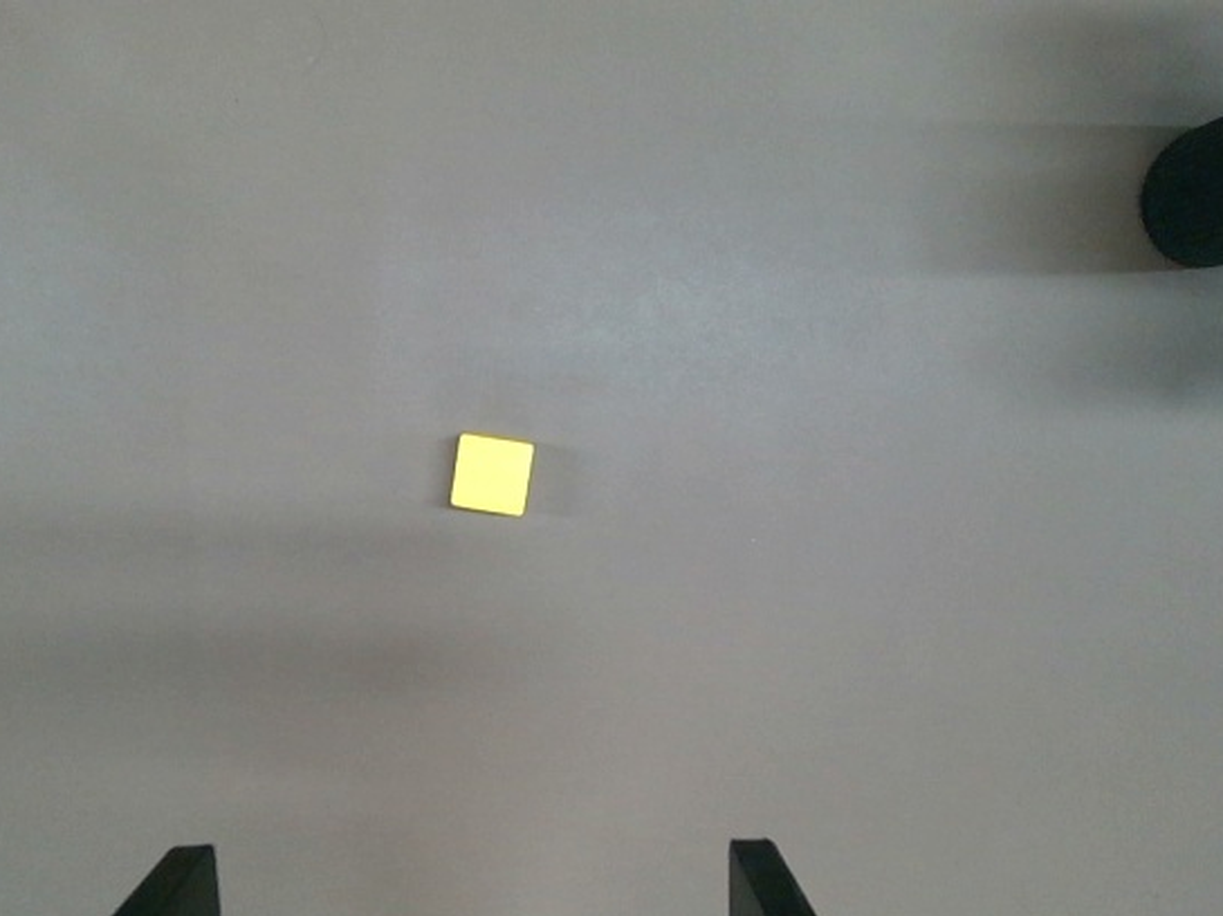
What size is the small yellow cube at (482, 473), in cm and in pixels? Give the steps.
Physical size ≈ 4.8 cm
Opposite edges: (457, 469), (528, 480)
Size in the image = √((528 - 457)² + (480 - 469)²) = 72 px
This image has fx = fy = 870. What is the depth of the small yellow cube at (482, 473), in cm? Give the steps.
Depth = focal length × physical size / size in the image = 870 × 4.8 / 72 = 58.0 cm
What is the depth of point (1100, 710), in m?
0.664
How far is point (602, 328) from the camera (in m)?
0.617
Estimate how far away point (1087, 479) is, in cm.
63.6
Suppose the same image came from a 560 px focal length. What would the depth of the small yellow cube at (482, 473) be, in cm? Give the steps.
Depth = focal length × physical size / size in the image = 560 × 4.8 / 72 = 37.3 cm
